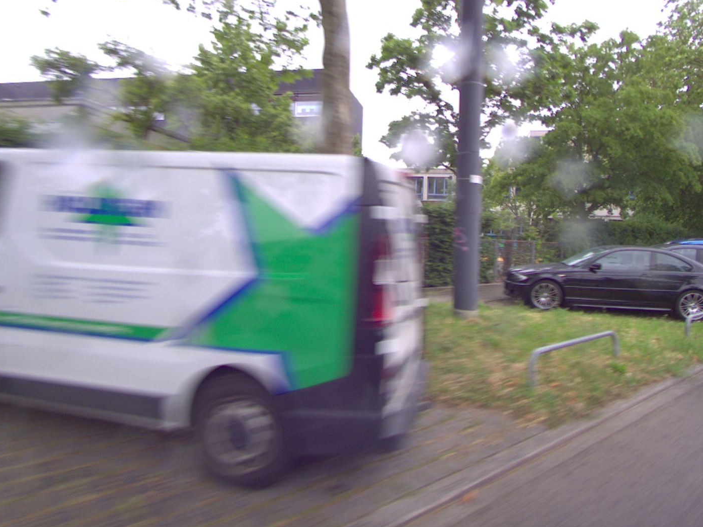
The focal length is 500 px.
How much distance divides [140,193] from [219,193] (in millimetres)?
518

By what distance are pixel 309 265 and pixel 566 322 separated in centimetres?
639

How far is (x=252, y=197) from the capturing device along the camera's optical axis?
287 centimetres

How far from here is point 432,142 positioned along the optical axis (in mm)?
17994

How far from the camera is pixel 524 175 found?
19.3m

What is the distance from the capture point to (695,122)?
1909 centimetres

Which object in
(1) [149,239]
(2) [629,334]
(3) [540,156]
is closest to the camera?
(1) [149,239]

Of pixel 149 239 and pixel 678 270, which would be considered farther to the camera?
pixel 678 270

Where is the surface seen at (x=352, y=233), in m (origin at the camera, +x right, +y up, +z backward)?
(0.00, 0.16, -2.71)

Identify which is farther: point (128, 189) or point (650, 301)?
point (650, 301)

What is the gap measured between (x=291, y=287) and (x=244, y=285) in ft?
0.93

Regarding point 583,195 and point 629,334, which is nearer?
point 629,334

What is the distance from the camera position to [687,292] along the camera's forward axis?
381 inches

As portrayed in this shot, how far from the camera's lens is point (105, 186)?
3116 millimetres

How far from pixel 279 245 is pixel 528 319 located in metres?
6.23

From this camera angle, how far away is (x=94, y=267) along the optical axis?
3090 mm

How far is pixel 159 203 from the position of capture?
299cm

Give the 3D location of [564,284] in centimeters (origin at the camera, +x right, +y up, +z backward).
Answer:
(437, -41, -1027)

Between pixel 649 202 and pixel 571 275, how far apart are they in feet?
80.8

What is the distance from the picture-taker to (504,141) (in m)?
19.7

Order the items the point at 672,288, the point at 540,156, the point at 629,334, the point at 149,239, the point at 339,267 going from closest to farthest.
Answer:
1. the point at 339,267
2. the point at 149,239
3. the point at 629,334
4. the point at 672,288
5. the point at 540,156

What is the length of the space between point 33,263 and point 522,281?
358 inches

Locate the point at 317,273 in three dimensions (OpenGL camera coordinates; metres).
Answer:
(-0.19, -0.05, -2.76)
